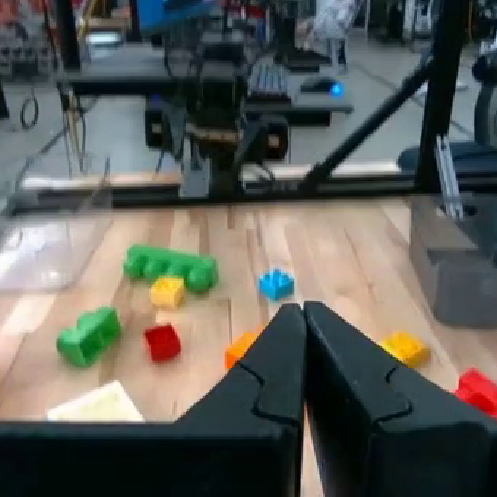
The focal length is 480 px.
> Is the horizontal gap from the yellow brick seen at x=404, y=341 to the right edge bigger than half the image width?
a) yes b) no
b
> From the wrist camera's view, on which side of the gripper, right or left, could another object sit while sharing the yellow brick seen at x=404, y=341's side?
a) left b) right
b
